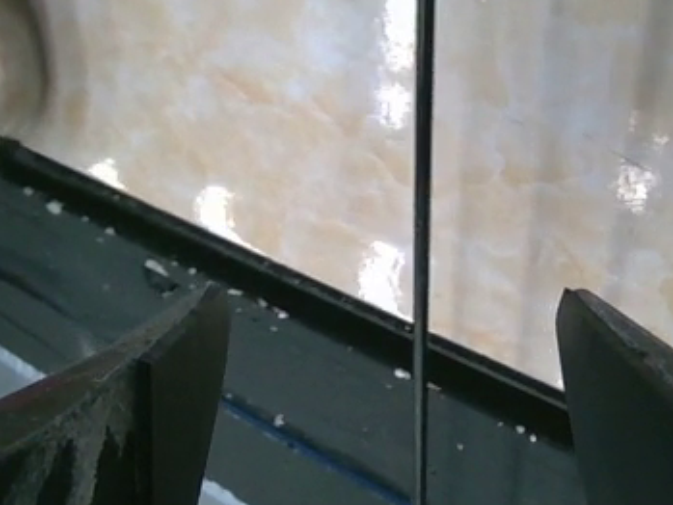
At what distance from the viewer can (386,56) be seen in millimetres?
220

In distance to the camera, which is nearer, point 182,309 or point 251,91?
point 182,309

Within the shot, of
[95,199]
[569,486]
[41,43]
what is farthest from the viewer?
[95,199]

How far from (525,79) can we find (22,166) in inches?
10.26

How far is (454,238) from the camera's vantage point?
0.771ft

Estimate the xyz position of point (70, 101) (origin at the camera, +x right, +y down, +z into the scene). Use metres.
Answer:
(-0.109, -0.063, 0.319)

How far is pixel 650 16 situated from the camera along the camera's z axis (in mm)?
171

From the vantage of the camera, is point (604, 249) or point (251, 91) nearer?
point (604, 249)

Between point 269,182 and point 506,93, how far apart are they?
0.330 ft

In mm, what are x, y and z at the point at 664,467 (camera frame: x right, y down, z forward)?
(39, 26, 88)

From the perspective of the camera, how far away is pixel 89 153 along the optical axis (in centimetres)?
32.7

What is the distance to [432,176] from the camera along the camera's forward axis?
0.229m

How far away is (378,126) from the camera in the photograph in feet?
0.764

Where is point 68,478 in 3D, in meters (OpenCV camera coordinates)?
(-0.027, 0.023, 0.081)

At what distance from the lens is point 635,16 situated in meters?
0.173

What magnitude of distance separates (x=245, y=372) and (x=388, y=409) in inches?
2.77

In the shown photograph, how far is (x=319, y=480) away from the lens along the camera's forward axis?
324 mm

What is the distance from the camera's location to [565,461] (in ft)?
0.805

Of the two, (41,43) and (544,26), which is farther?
(41,43)

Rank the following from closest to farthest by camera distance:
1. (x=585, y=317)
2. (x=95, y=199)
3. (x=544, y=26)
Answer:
(x=585, y=317) → (x=544, y=26) → (x=95, y=199)

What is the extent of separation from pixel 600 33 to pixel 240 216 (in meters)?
0.154

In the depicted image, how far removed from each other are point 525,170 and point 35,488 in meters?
0.165

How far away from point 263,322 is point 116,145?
0.094m
